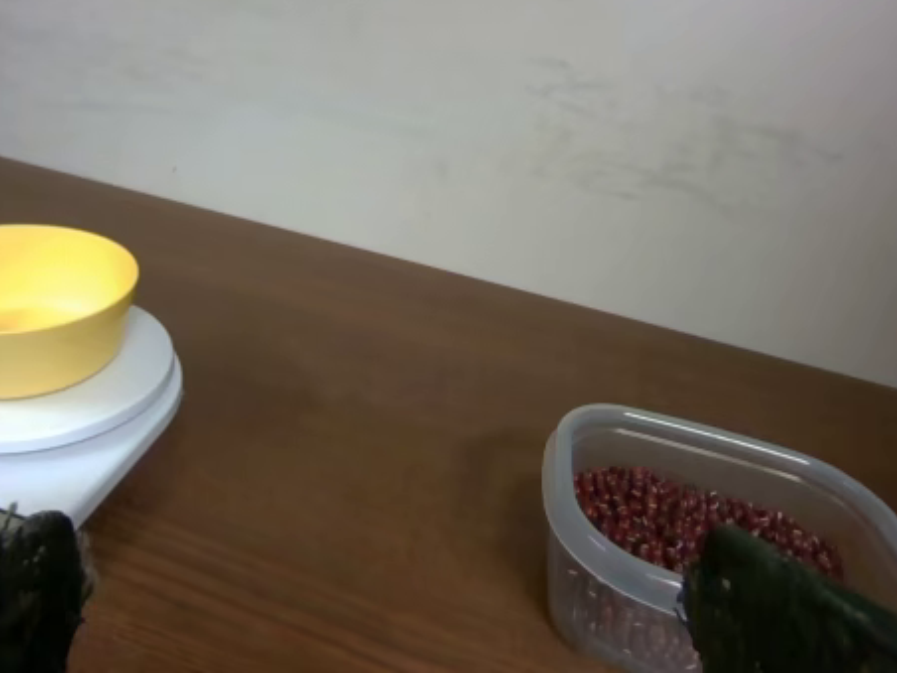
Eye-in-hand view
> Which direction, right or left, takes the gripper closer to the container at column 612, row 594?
right
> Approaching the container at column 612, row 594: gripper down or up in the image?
down
